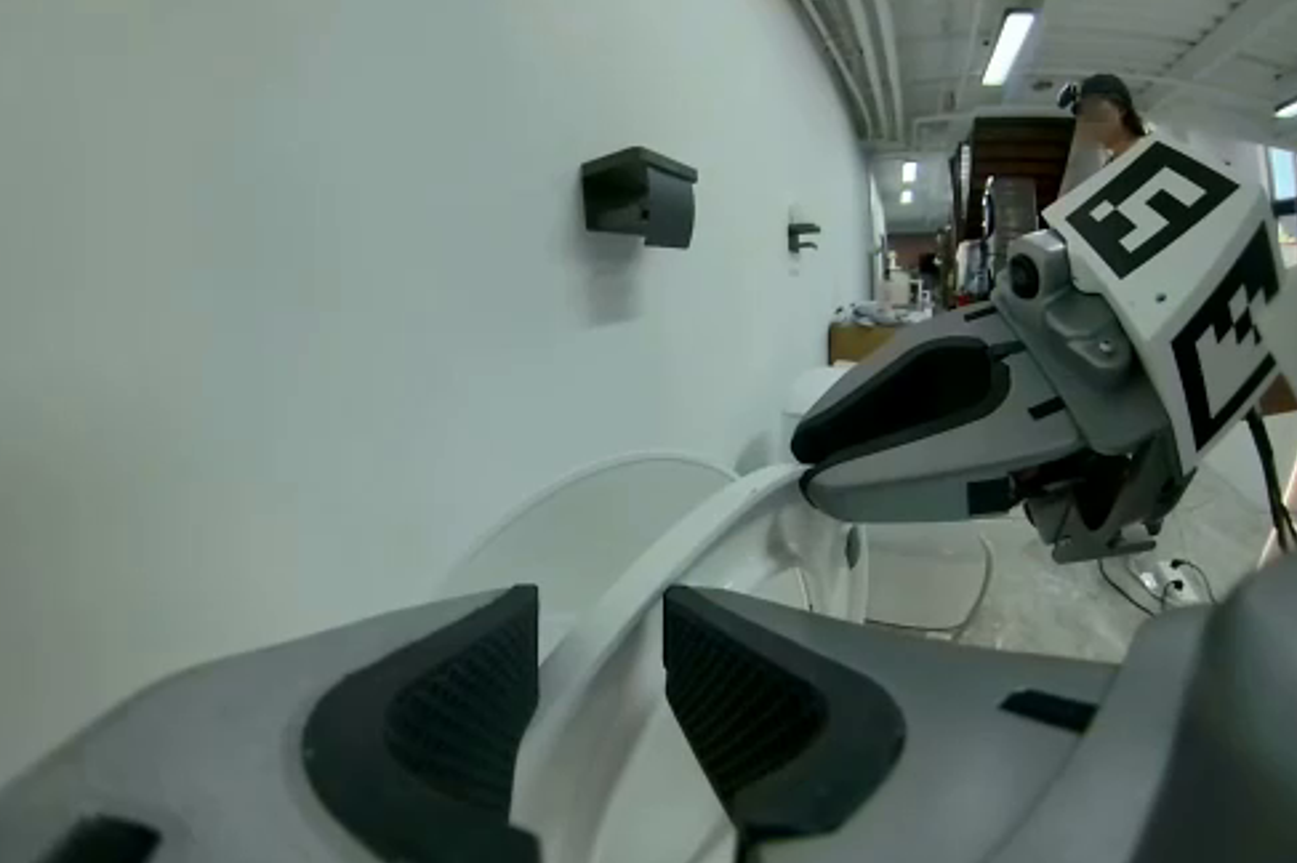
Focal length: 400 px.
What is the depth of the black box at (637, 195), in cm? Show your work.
Physical size ≈ 11.9 cm
Endpoints: (635, 236), (640, 148)
Apparent size = √((640 − 635)² + (236 − 148)²) = 88 px
Depth = focal length × physical size ÷ apparent size = 400 × 11.9 ÷ 88 = 54.1 cm
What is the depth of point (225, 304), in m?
0.258
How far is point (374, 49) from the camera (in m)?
0.305
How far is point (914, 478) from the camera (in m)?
0.113
